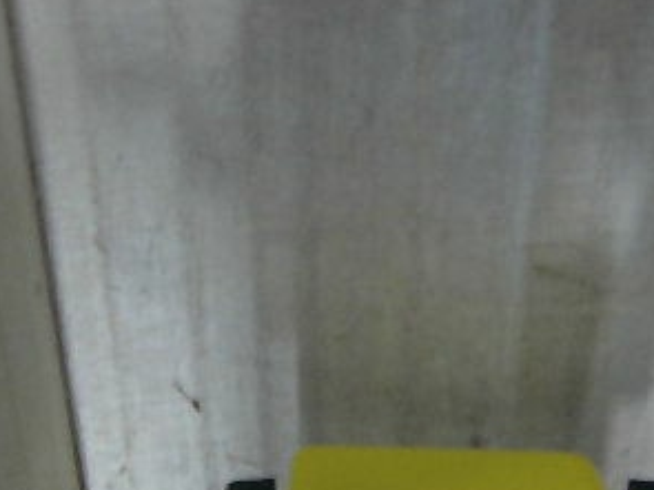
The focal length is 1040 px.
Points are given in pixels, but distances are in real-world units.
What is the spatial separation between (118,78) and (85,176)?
0.67 inches

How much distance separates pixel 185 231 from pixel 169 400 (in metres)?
0.033

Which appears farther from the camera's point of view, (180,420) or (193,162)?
(180,420)

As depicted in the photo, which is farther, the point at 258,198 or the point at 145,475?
the point at 145,475

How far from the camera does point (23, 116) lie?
0.153 metres

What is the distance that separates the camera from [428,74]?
0.150m

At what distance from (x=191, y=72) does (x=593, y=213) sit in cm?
6.5

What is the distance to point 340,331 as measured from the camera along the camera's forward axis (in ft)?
0.567

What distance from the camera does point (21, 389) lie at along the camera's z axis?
0.158m

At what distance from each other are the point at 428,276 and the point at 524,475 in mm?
35

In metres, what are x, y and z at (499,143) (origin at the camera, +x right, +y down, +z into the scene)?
(0.026, -0.015, 0.156)

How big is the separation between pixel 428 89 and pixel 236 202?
0.114 feet

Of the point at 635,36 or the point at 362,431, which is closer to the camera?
the point at 635,36

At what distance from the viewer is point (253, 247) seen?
0.165 m

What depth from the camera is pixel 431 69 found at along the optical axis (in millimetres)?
150

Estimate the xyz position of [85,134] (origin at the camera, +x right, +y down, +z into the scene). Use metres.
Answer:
(-0.036, -0.017, 0.155)

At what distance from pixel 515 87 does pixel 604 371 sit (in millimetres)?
55

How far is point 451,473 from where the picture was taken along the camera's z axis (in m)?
0.150

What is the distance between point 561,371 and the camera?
0.580ft

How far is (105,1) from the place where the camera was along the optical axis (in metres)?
0.145

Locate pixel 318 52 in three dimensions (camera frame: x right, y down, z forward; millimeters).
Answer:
(-1, -28, 149)
